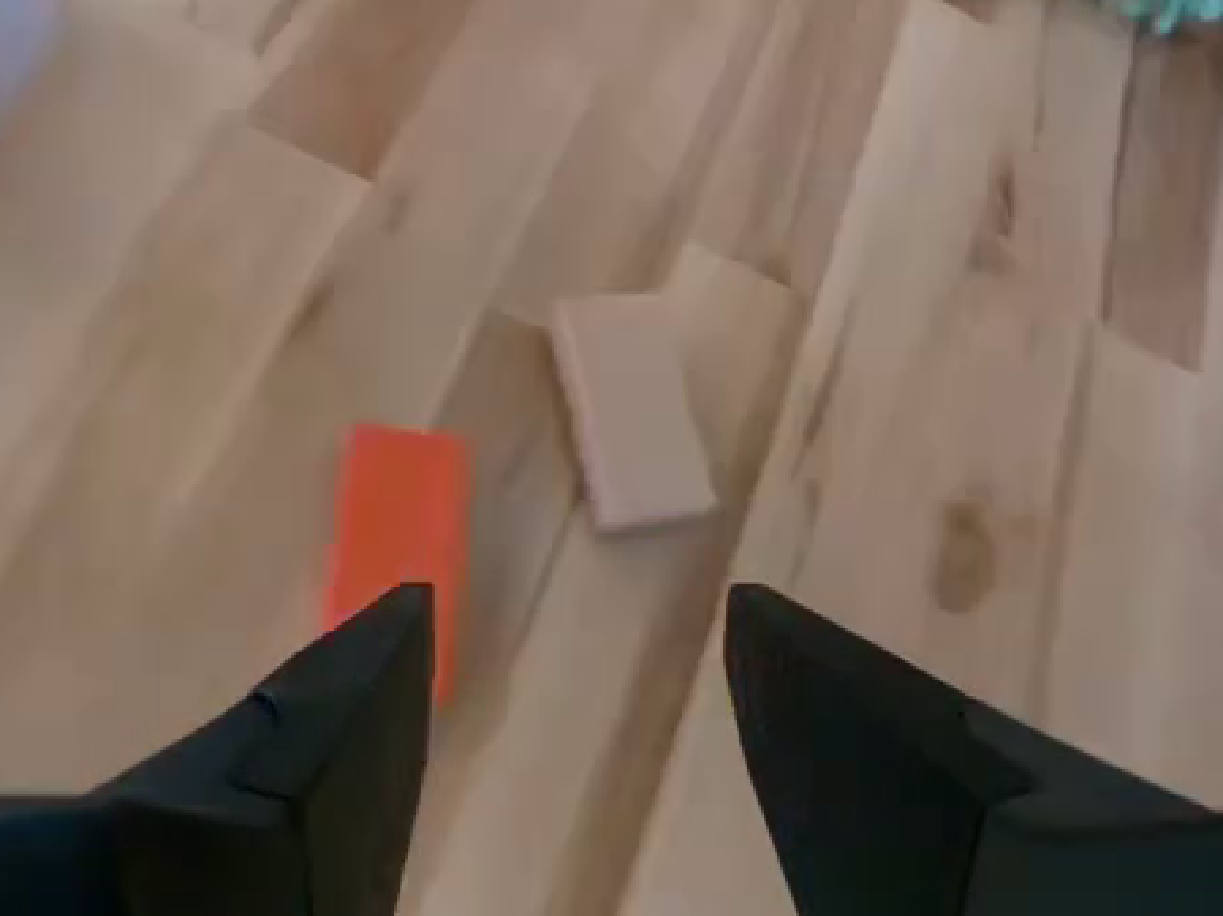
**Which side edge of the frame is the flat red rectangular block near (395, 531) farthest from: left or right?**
right

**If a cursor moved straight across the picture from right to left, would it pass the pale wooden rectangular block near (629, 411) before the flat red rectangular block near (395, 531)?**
yes

